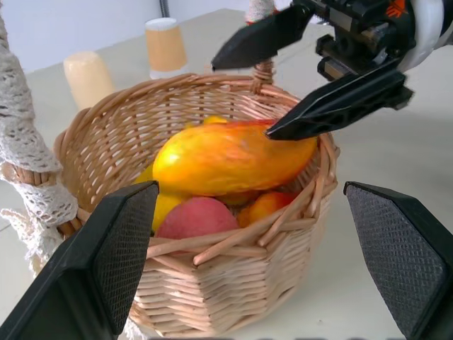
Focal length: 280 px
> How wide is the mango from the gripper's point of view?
My estimate is 4.9 cm.
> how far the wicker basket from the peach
It comes to 5.2 cm.
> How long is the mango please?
About 11.3 cm, I think.
